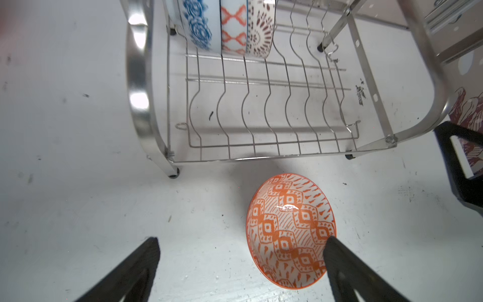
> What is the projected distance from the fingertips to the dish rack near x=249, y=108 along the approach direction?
22.4 cm
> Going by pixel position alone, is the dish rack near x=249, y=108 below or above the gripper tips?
above
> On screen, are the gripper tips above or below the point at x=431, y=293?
above
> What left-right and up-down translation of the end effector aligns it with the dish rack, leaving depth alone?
right 1.8 cm, up 1.3 cm
